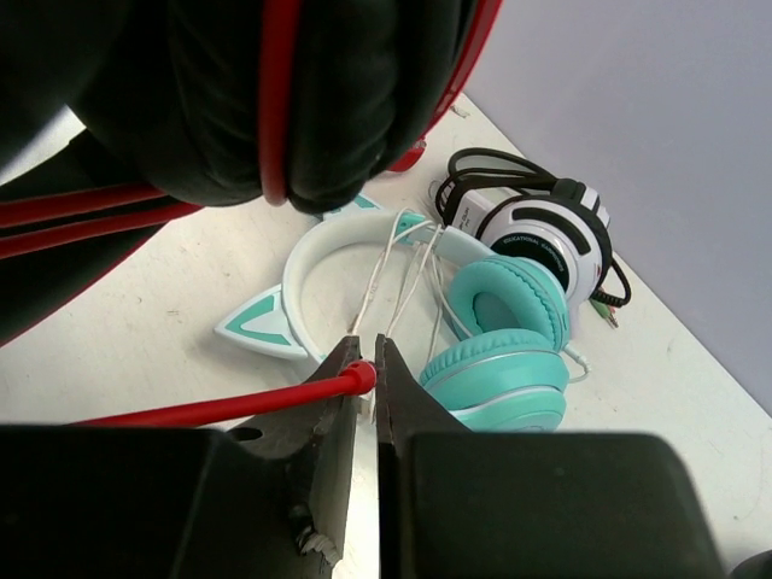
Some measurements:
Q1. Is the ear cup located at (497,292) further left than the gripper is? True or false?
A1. False

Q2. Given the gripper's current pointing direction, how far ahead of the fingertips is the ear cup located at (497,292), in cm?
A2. 12.3cm

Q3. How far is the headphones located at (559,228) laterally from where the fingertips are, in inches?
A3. Right 5.2in

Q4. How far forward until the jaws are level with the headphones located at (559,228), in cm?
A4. 17.8cm

